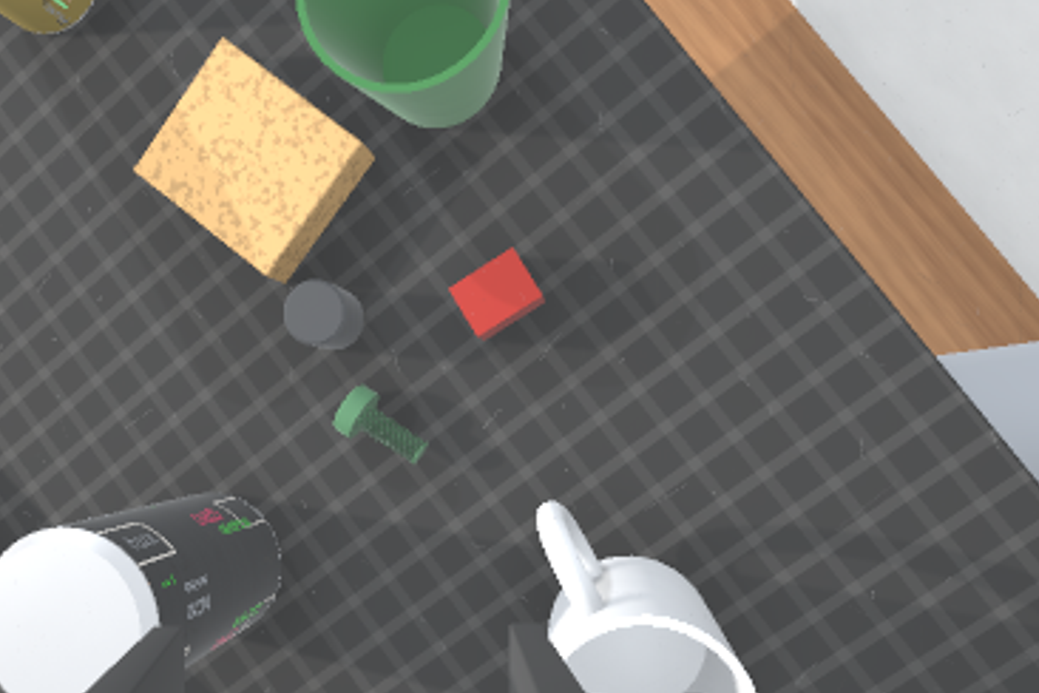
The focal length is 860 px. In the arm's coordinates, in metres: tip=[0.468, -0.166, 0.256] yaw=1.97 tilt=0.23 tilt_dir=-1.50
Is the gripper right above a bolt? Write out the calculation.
Bolt: pixel (376, 424)
Spot straight below the gripper: (485, 515)
Offset right in the picture ≈ -0.045 m
Offset up in the picture ≈ 0.040 m
Picture right, in the arm's axes = (cos(yaw), sin(yaw)) = (cos(1.97), sin(1.97)) = (-0.389, 0.921)
Picture up, in the arm's axes = (-sin(yaw), cos(yaw)) = (-0.921, -0.389)
Move = offset right × picture right + offset up × picture up = -0.045 × (-0.389, 0.921) + 0.040 × (-0.921, -0.389) = (-0.019, -0.057) m
Goal = tip + move = (0.468, -0.166) + (-0.019, -0.057) = (0.449, -0.223) m
Length of the move = √((-0.019)² + (-0.057)²) = 0.060 m
Lined up (within 0.02 m)? 0.060 ≥ 0.02, so no
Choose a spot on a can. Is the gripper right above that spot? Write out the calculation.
Can: pixel (123, 589)
Spot straight below the gripper: (485, 515)
Offset right in the picture ≈ -0.103 m
Offset up in the picture ≈ -0.011 m
Picture right, in the arm's axes = (cos(yaw), sin(yaw)) = (cos(1.97), sin(1.97)) = (-0.389, 0.921)
Picture up, in the arm's axes = (-sin(yaw), cos(yaw)) = (-0.921, -0.389)
Move = offset right × picture right + offset up × picture up = -0.103 × (-0.389, 0.921) + (-0.011) × (-0.921, -0.389) = (0.050, -0.091) m
Goal = tip + move = (0.468, -0.166) + (0.050, -0.091) = (0.518, -0.257) m
Length of the move = √(0.050² + (-0.091)²) = 0.104 m
Lined up (within 0.02 m)? 0.104 ≥ 0.02, so no
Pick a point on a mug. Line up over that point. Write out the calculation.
Mug: pixel (640, 651)
Spot straight below the gripper: (485, 515)
Offset right in the picture ≈ 0.066 m
Offset up in the picture ≈ -0.056 m
Picture right, in the arm's axes = (cos(yaw), sin(yaw)) = (cos(1.97), sin(1.97)) = (-0.389, 0.921)
Picture up, in the arm's axes = (-sin(yaw), cos(yaw)) = (-0.921, -0.389)
Move = offset right × picture right + offset up × picture up = 0.066 × (-0.389, 0.921) + (-0.056) × (-0.921, -0.389) = (0.026, 0.083) m
Goal = tip + move = (0.468, -0.166) + (0.026, 0.083) = (0.494, -0.083) m
Length of the move = √(0.026² + 0.083²) = 0.087 m
Lined up before the move (within 0.02 m)? 0.087 ≥ 0.02, so no
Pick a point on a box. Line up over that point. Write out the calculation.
Box: pixel (254, 163)
Spot straight below the gripper: (485, 515)
Offset right in the picture ≈ -0.096 m
Offset up in the picture ≈ 0.151 m
Picture right, in the arm's axes = (cos(yaw), sin(yaw)) = (cos(1.97), sin(1.97)) = (-0.389, 0.921)
Picture up, in the arm's axes = (-sin(yaw), cos(yaw)) = (-0.921, -0.389)
Move = offset right × picture right + offset up × picture up = -0.096 × (-0.389, 0.921) + 0.151 × (-0.921, -0.389) = (-0.102, -0.147) m
Goal = tip + move = (0.468, -0.166) + (-0.102, -0.147) = (0.366, -0.313) m
Length of the move = √((-0.102)² + (-0.147)²) = 0.179 m
Lined up before the move (within 0.02 m)? 0.179 ≥ 0.02, so no
